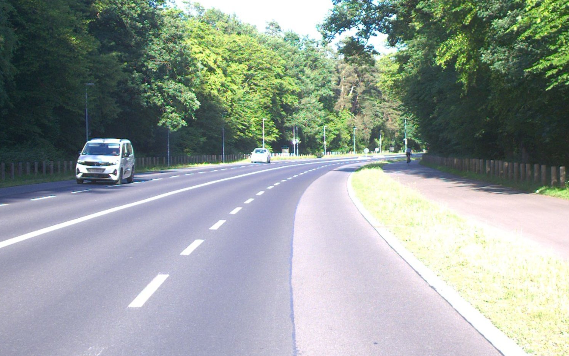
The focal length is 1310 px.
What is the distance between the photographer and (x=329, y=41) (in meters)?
69.7

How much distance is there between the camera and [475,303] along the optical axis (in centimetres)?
1294

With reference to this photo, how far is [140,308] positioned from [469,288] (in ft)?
12.9

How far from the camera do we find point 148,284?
14.1m

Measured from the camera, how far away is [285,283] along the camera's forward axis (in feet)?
47.6

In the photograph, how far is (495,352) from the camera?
986cm

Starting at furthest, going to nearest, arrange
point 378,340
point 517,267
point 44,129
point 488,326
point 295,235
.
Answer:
point 44,129
point 295,235
point 517,267
point 488,326
point 378,340

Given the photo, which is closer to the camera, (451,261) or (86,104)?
(451,261)

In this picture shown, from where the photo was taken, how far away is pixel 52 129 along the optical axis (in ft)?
257

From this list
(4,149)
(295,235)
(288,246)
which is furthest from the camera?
(4,149)

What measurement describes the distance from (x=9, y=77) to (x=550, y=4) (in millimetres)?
34903

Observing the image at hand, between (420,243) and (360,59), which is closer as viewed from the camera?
(420,243)

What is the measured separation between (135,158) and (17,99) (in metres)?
18.8

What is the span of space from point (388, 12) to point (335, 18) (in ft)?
12.1

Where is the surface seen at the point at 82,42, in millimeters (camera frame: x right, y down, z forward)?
(-11259, -7508, 72884)

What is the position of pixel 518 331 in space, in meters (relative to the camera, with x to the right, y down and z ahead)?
(1.95, 1.27, 10.90)

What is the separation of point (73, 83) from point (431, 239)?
5176 centimetres

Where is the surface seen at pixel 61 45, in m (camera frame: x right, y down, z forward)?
(-11.58, -6.83, 67.92)

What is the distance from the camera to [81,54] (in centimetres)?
7088

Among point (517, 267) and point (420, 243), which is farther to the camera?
point (420, 243)

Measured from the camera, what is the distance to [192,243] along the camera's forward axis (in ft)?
65.0

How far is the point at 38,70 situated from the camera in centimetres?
7196

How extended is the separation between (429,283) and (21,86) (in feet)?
190
